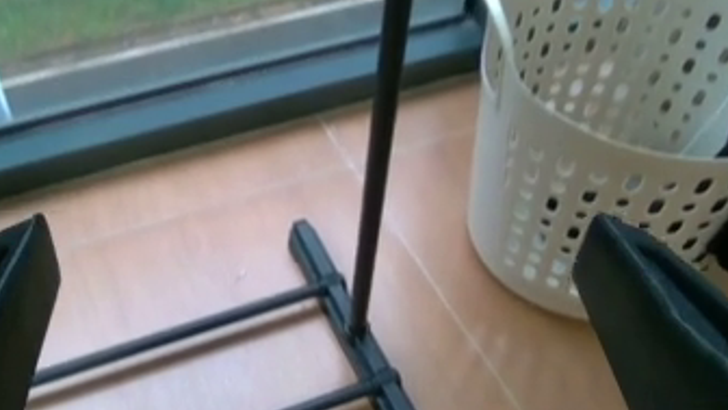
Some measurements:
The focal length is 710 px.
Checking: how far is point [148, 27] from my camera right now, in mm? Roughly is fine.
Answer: 1156mm
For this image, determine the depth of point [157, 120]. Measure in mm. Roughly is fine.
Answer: 1181mm
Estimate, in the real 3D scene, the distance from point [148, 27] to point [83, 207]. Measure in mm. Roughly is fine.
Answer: 315mm
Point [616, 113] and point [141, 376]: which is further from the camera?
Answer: Point [616, 113]
